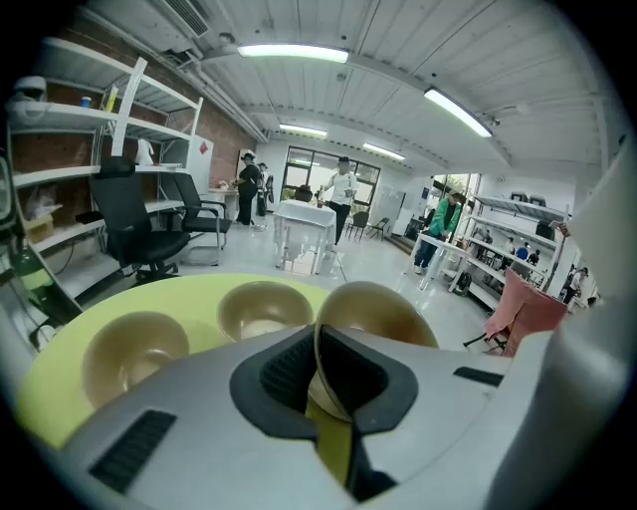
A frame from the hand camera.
range to pixel (284,156): 4.70 m
est. distance pixel (183,262) to pixel (360,123): 4.44 m
measured depth of pixel (227,250): 1.97 m
pixel (307,142) to pixel (209,183) dist: 3.51 m
